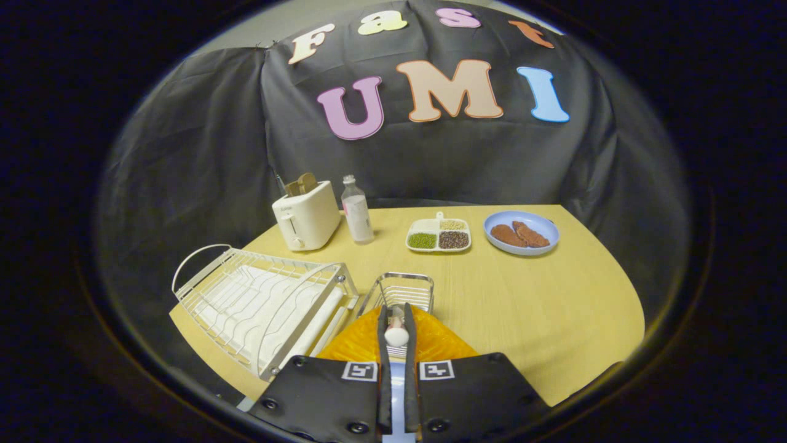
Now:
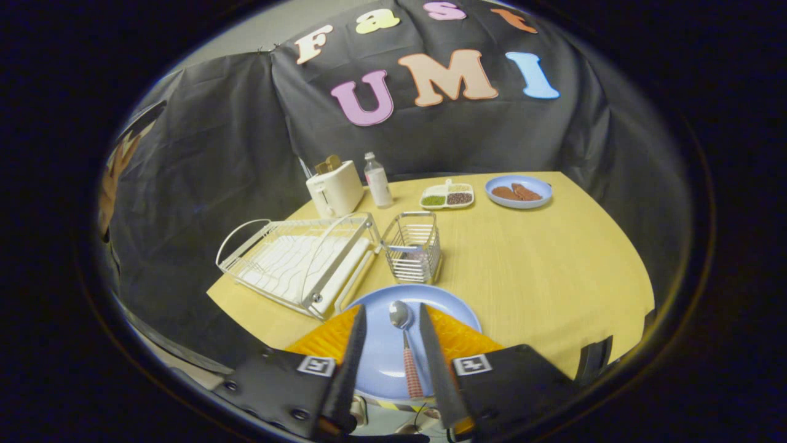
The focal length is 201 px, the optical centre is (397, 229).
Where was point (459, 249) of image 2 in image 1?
[454, 309]
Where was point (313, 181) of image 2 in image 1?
[281, 205]
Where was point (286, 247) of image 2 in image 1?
[248, 281]
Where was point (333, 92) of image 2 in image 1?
[319, 98]
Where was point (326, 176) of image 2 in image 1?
[296, 201]
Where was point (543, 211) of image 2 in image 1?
[549, 258]
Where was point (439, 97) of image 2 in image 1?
[437, 112]
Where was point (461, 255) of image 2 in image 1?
[456, 317]
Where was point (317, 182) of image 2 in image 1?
[285, 207]
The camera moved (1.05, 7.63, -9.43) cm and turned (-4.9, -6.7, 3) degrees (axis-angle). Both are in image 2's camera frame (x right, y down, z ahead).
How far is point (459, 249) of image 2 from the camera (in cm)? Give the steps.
In image 1: (454, 309)
Lens distortion: too large to triangulate
Estimated depth ≈ 38.1 cm
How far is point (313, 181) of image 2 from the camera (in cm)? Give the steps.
In image 1: (281, 205)
Lens distortion: too large to triangulate
Estimated depth ≈ 57.0 cm
